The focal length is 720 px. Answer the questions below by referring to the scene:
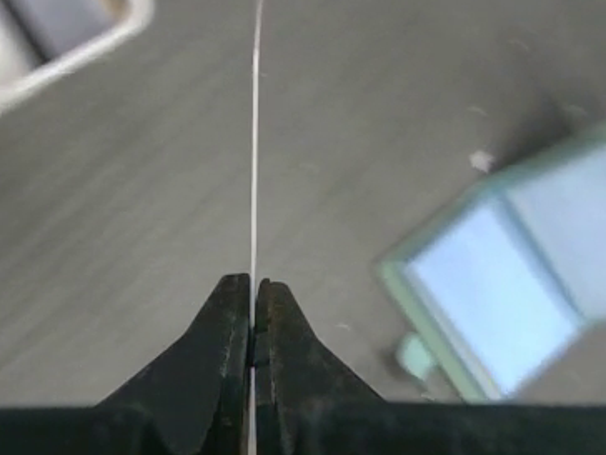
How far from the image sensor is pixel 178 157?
1.155 ft

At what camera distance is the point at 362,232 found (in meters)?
0.381

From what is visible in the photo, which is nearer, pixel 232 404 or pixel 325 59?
pixel 232 404

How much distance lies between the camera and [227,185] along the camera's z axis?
1.181 ft

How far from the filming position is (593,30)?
41.1 centimetres

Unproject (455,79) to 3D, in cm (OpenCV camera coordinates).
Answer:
(8.1, -8.0, 39.0)

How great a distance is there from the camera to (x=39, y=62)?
32.8 centimetres

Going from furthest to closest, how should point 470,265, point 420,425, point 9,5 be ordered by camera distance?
point 470,265 > point 9,5 > point 420,425

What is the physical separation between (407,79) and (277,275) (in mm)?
124

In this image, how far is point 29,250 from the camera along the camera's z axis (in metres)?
0.336

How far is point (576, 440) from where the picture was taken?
0.034 metres

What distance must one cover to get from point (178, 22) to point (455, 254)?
0.186 meters

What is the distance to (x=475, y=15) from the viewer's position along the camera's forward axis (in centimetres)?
39.1

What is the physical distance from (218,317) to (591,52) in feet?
1.193

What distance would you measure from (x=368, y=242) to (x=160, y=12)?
0.158 m

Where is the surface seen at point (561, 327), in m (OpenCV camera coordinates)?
(0.142, 0.055, 0.408)

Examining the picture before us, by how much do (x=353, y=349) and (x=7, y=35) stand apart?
23.3 cm

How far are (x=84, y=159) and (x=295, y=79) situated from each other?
113 millimetres

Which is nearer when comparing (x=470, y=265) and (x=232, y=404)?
(x=232, y=404)

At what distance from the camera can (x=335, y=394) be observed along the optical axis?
0.085 m

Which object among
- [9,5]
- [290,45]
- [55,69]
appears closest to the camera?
[55,69]

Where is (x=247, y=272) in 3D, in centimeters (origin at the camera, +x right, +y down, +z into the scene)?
(-2.9, 2.2, 36.3)

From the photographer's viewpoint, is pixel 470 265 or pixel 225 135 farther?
pixel 470 265
